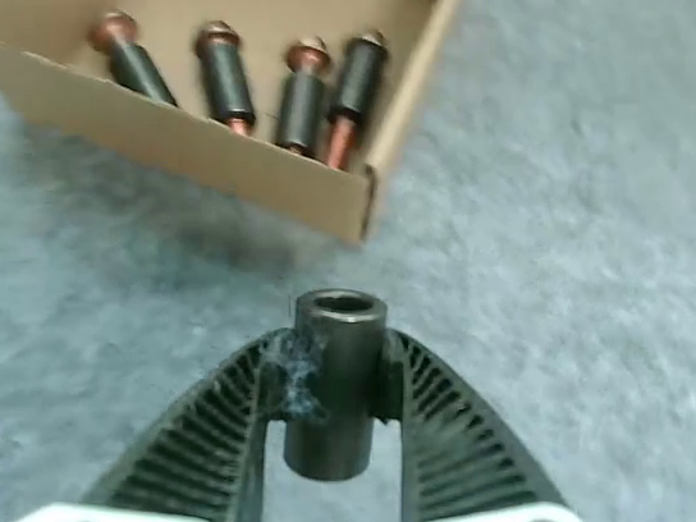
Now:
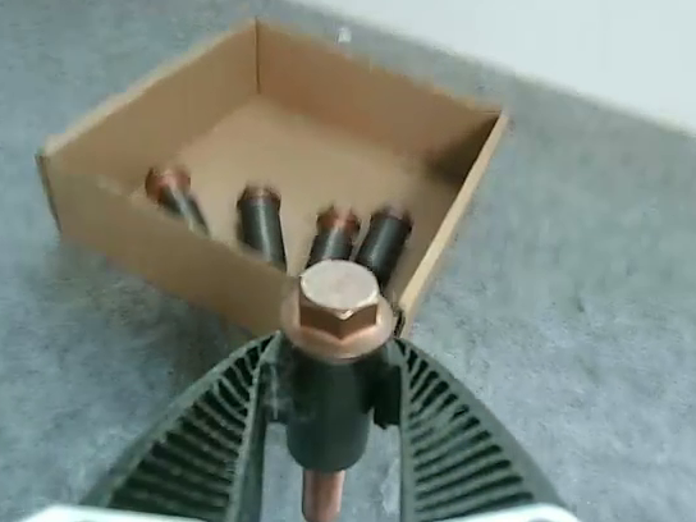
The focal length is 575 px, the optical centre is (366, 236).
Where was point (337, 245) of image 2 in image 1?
[308, 90]
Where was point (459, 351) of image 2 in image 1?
[445, 190]
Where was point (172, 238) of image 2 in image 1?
[127, 114]
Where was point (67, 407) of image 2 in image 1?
[64, 293]
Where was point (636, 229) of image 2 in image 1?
[644, 28]
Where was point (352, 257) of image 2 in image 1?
[326, 100]
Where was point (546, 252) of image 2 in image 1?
[543, 69]
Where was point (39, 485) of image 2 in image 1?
[54, 369]
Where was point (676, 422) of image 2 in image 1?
[666, 242]
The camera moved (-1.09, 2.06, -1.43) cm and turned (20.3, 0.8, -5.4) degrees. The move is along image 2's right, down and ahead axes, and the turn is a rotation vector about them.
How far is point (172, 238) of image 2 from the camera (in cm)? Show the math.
Same point in image 1: (127, 114)
Lens distortion: small
With the camera's turn undone = (127, 114) rotated by (-20.3, -0.8, 5.4) degrees = (125, 298)
Parallax in y = 298 − 238 = 60 px
Pixels from centre = 298 − 236 = 62 px
Depth = (focal length × move down − pixels from centre × move ahead) / parallax = (575 × 2.06 − 62 × (-1.43)) / 60 = (1184.5 − (-88.66)) / 60 = 1273.16 / 60 = 21.2 cm
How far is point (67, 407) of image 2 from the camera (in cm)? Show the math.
Same point in image 1: (64, 293)
Lens distortion: small
With the camera's turn undone = (64, 293) rotated by (-20.3, -0.8, 5.4) degrees = (9, 483)
Parallax in y = 483 − 407 = 76 px
Pixels from centre = 483 − 236 = 247 px
Depth = (focal length × move down − pixels from centre × move ahead) / parallax = (575 × 2.06 − 247 × (-1.43)) / 76 = (1184.5 − (-353.21)) / 76 = 1537.71 / 76 = 20.2 cm
